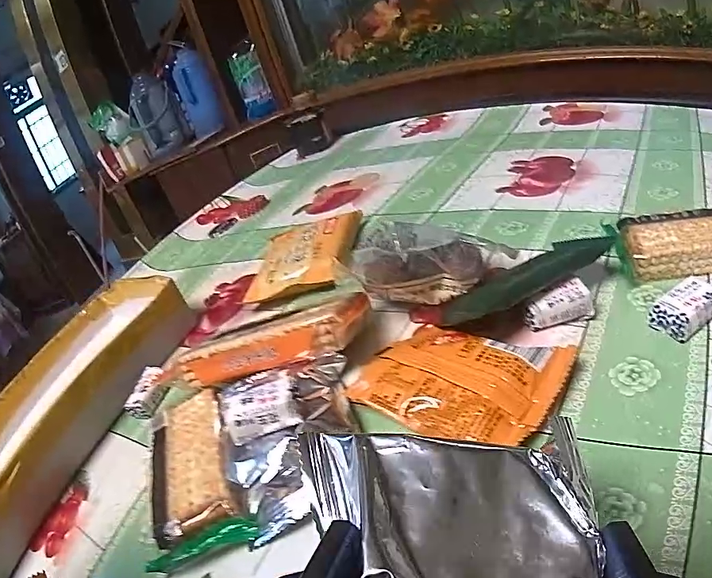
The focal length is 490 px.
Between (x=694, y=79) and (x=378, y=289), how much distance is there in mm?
1108

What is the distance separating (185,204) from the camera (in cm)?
180.9

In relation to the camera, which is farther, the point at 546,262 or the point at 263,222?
the point at 263,222

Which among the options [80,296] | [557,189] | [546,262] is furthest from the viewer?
[80,296]

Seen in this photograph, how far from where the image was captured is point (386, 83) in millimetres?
1312

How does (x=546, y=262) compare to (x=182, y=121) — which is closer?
(x=546, y=262)

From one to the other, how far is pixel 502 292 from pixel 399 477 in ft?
0.456

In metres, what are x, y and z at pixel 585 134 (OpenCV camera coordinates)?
(0.217, -0.167, 0.439)

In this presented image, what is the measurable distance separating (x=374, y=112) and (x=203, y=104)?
68.6 cm

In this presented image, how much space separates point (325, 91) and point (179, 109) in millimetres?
626

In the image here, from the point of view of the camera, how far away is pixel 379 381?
21.4 centimetres

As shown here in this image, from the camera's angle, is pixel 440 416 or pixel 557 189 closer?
pixel 440 416

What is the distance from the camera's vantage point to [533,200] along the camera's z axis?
1.129ft

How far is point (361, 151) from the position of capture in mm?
614

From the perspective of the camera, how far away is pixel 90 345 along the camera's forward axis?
1.486ft

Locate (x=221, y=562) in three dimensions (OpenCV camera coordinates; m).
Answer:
(-0.064, 0.111, 0.182)

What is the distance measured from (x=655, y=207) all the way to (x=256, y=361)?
0.271 meters

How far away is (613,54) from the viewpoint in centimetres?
96.3

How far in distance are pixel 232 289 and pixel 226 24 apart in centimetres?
153.8

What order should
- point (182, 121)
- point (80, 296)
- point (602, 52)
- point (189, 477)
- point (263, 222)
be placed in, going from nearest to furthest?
point (189, 477), point (263, 222), point (602, 52), point (182, 121), point (80, 296)

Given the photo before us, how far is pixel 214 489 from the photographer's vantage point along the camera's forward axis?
0.638 ft

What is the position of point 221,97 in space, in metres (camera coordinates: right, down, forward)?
(-0.508, -0.699, 1.623)

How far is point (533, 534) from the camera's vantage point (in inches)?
3.71
